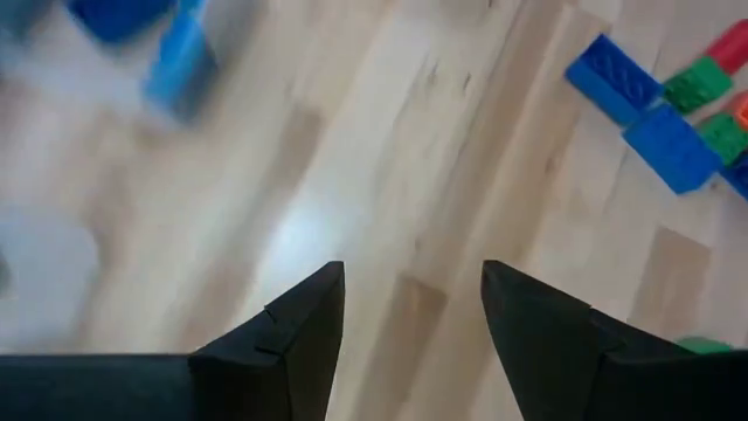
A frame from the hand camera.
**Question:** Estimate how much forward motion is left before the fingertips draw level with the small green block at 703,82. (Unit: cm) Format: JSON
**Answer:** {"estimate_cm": 20}

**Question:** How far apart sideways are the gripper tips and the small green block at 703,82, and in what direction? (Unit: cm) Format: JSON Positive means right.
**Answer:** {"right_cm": 24}

